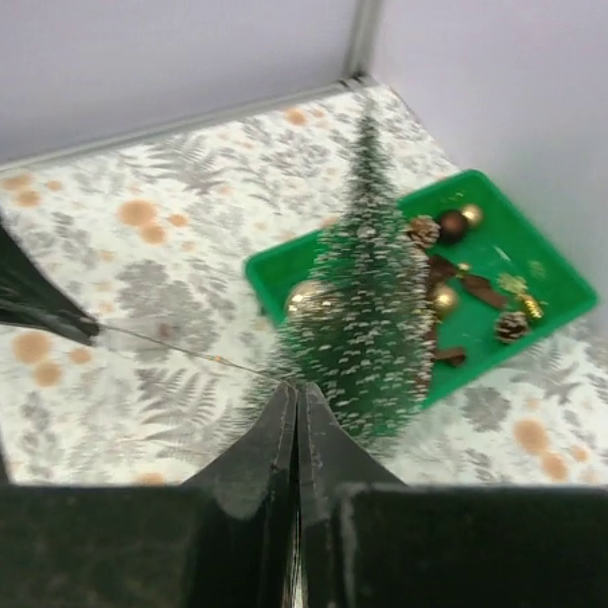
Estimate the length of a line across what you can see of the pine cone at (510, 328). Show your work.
Physical size: about 3.9 cm
Edge pixels: (495, 328), (529, 328)
Apparent size = 529 - 495 = 34 px
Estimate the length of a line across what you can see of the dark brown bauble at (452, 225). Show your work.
Physical size: about 4.5 cm
Edge pixels: (452, 210), (452, 244)
Apparent size = 244 - 210 = 34 px
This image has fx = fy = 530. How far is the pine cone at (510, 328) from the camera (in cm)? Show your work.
Distance = focal length * physical size / apparent size = 530 * 3.9 / 34 = 60.8 cm
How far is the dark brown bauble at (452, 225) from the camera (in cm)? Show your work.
Distance = focal length * physical size / apparent size = 530 * 4.5 / 34 = 70.1 cm
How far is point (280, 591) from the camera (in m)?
0.062
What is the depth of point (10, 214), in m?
0.668
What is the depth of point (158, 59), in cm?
74.8
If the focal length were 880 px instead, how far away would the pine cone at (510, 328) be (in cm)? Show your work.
Distance = focal length * physical size / apparent size = 880 * 3.9 / 34 = 100.9 cm
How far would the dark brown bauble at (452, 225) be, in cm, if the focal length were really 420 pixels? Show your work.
Distance = focal length * physical size / apparent size = 420 * 4.5 / 34 = 55.6 cm
